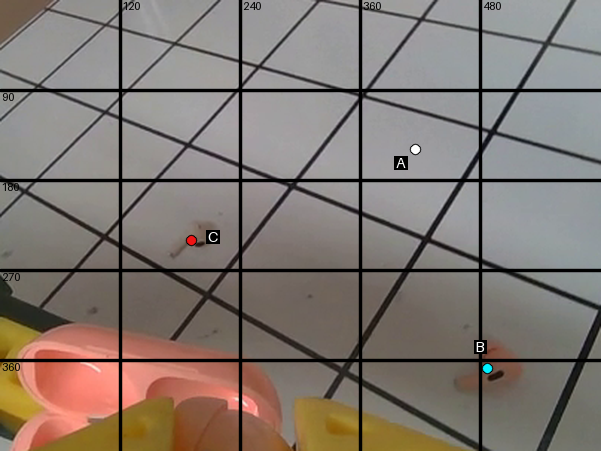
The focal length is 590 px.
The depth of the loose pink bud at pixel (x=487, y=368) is 30.6 cm.
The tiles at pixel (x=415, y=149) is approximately 9.0 cm in width.
